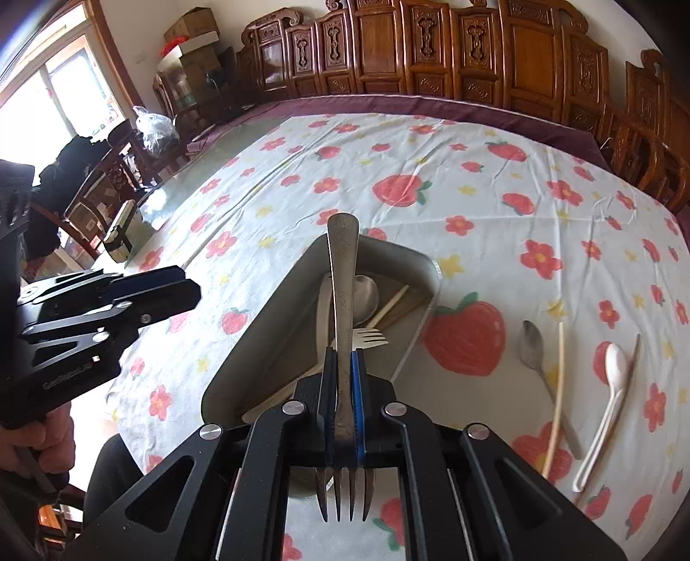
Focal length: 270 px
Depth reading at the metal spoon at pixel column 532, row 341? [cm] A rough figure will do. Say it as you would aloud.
Nineteen centimetres.
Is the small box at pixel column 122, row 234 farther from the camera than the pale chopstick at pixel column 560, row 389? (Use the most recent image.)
Yep.
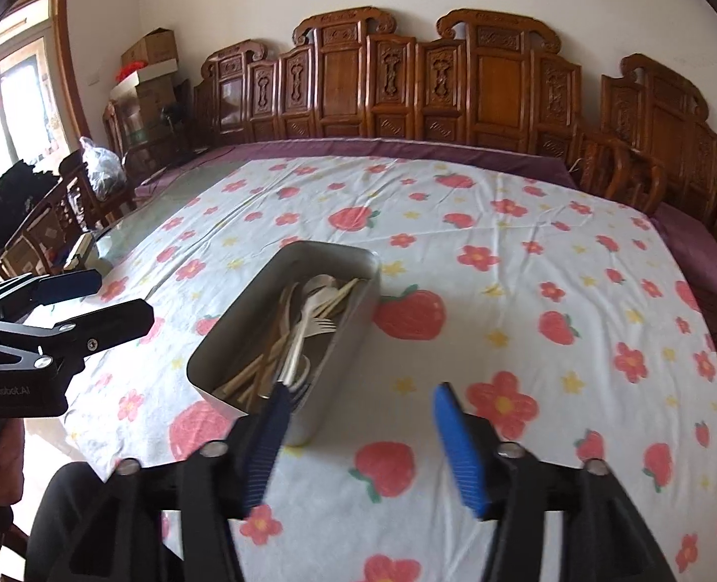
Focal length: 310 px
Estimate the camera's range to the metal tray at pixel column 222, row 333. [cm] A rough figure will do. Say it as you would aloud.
Twenty-eight centimetres.
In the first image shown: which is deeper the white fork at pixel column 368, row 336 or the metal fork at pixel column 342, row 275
The white fork.
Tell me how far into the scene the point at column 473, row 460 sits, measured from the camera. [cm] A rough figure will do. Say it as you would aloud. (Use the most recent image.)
Seven centimetres.
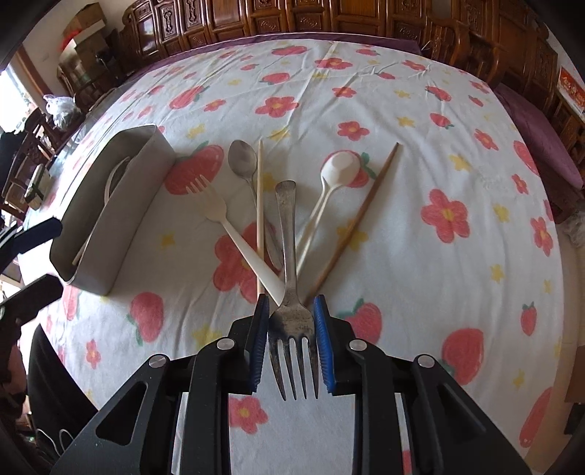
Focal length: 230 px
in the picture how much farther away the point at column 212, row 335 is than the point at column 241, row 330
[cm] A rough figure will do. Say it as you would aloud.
Seven centimetres.
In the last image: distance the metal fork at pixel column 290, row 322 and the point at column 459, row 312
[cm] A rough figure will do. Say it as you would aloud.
Fourteen centimetres.
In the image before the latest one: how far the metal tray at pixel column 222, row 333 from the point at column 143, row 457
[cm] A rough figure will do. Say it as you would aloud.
Sixteen centimetres.
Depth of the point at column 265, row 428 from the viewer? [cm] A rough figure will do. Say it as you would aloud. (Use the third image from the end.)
Seven centimetres.
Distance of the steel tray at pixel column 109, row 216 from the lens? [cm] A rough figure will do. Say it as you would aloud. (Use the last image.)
Seventeen centimetres.
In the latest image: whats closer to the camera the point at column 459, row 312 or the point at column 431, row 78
The point at column 459, row 312.
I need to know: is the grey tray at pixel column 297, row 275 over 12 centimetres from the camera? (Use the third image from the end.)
Yep.
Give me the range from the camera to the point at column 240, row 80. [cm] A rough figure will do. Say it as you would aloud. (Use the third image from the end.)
One hundred thirty-two centimetres.
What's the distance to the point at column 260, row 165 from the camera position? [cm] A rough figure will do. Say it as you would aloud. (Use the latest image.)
Twenty-one centimetres.
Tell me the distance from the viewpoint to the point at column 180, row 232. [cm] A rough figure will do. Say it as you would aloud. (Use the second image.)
Fifty-five centimetres.
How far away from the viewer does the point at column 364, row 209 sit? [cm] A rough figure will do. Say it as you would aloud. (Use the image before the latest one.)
Fifty-one centimetres.
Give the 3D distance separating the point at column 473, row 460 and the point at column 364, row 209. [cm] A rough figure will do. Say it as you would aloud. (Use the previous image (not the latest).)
Forty-eight centimetres.
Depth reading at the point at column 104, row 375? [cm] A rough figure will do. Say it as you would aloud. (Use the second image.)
Thirty centimetres.
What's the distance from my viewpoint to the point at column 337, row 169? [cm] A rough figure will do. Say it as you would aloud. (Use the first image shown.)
Forty-one centimetres.
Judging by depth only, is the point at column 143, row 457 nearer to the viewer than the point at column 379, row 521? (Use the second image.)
Nope.
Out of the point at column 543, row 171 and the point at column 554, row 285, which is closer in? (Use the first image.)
The point at column 554, row 285.
